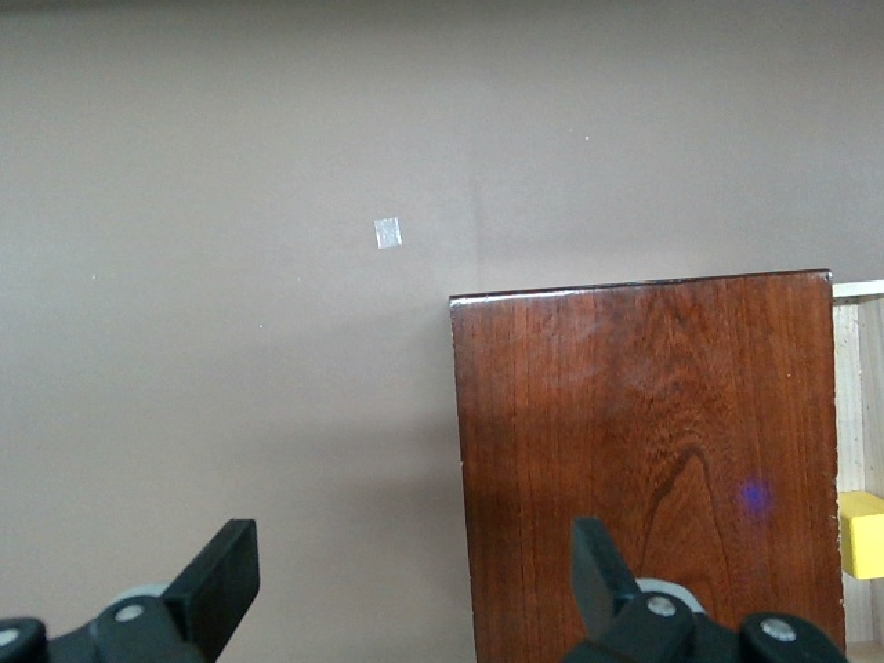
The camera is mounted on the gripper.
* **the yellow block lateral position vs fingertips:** Right 34 centimeters.
